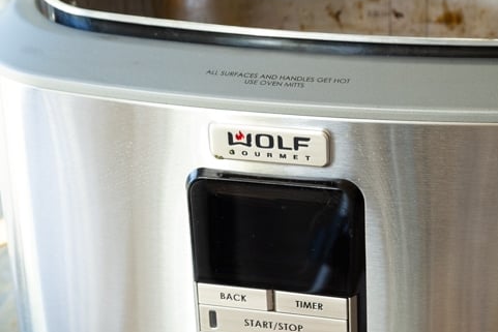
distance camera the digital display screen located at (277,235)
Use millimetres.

about 989 millimetres

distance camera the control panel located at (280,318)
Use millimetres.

about 1012 millimetres

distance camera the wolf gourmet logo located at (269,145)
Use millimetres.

about 961 millimetres

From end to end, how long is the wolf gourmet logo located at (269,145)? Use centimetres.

about 6.2 centimetres

